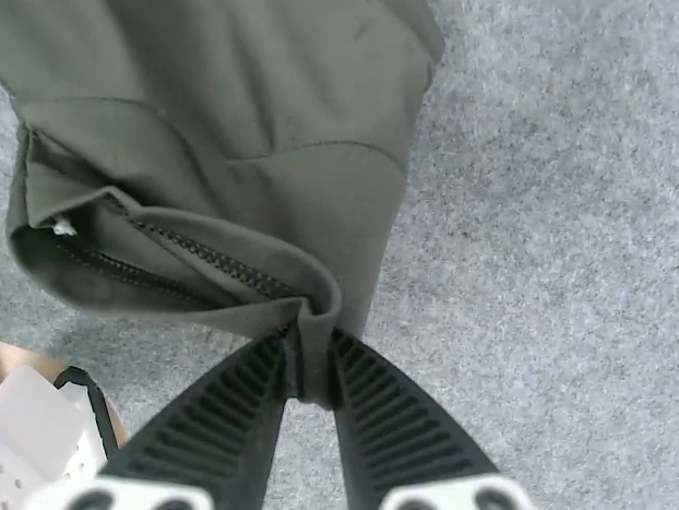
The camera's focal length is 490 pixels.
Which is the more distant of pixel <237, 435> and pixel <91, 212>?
Pixel <91, 212>
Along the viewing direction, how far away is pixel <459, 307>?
Around 10.9 in
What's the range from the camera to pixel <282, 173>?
Around 8.2 in
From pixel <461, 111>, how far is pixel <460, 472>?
Around 7.8 in
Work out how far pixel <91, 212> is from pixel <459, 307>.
Around 7.5 in
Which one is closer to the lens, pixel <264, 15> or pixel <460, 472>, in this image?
Pixel <460, 472>
